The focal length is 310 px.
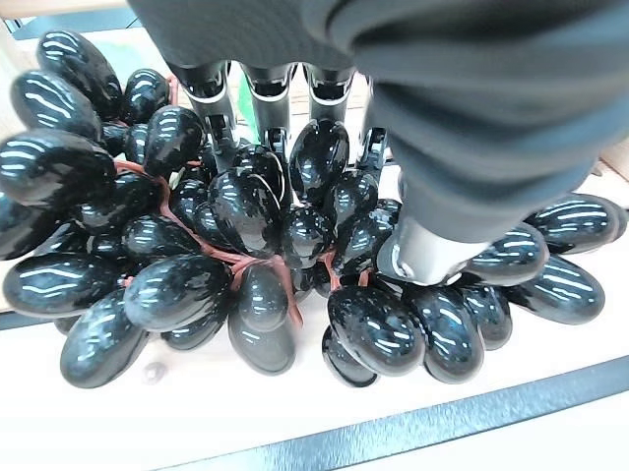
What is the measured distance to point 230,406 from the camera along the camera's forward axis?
0.413 ft

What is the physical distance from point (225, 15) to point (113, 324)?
0.274 feet

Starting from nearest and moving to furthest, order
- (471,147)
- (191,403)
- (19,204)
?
(471,147) < (19,204) < (191,403)

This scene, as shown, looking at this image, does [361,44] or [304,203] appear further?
[304,203]

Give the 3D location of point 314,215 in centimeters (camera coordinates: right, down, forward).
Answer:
(0.0, -0.7, 10.5)

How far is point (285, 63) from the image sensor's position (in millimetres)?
73

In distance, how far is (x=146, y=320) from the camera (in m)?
0.078

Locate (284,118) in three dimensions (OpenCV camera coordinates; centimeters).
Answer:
(-1.3, -5.2, 14.2)

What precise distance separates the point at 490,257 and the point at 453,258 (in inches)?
0.81

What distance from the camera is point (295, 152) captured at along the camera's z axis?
120 mm

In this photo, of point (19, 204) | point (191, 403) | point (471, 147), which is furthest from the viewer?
point (191, 403)

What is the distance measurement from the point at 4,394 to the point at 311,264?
5.72 inches

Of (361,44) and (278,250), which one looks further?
(278,250)

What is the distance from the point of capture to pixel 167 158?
0.380 feet

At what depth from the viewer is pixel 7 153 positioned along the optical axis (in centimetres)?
8.0

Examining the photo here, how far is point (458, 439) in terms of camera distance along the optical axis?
11.8cm

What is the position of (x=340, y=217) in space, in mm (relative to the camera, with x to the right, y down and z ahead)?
(9, -6, 108)

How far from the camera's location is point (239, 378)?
0.435ft

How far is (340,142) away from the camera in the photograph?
122 millimetres

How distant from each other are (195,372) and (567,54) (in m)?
0.151

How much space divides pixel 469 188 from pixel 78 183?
0.330ft

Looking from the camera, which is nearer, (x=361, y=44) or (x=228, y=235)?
(x=361, y=44)

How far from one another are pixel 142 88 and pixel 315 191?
90 mm
